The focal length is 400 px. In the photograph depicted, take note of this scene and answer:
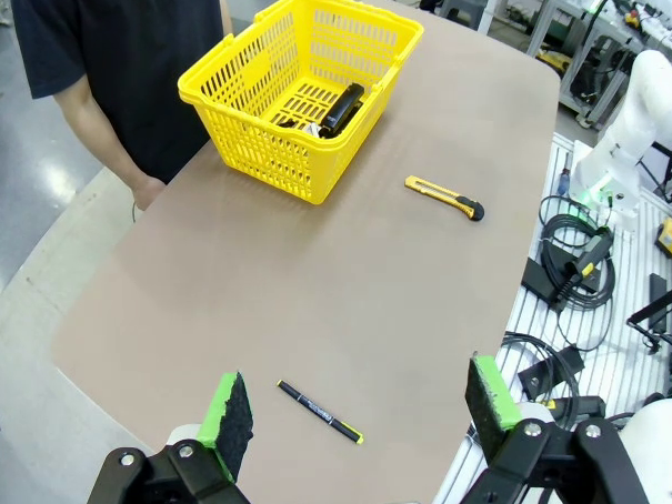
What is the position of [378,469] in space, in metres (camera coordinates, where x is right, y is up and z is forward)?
(0.055, -0.280, 0.466)

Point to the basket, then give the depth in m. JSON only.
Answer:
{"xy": [294, 89], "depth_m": 0.755}

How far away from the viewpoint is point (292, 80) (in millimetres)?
750

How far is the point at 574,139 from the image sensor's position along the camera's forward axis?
208.4 centimetres

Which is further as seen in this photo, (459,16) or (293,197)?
(459,16)

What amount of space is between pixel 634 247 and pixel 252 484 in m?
1.002

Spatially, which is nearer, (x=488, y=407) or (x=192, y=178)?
(x=488, y=407)

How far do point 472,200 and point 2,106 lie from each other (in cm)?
301.8

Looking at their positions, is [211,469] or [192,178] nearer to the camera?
[211,469]

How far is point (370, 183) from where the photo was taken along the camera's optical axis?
2.198 feet

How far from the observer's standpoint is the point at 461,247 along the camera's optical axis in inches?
24.62

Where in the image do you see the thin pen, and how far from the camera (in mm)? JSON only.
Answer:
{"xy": [319, 411], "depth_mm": 489}

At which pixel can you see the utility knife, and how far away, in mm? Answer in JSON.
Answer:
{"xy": [444, 198], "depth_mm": 658}

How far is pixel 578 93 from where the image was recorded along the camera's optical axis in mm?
2063

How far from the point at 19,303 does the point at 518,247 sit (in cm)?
187.6

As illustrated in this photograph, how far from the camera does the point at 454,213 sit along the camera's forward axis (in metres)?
0.654

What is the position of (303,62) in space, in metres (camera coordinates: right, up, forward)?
(-0.064, 0.379, 0.745)

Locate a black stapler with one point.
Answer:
[341,110]

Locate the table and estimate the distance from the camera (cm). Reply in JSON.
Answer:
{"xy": [312, 281], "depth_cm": 58.1}

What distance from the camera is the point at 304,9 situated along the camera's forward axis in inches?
25.54

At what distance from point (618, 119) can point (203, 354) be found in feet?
3.166

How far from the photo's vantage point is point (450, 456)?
475 mm
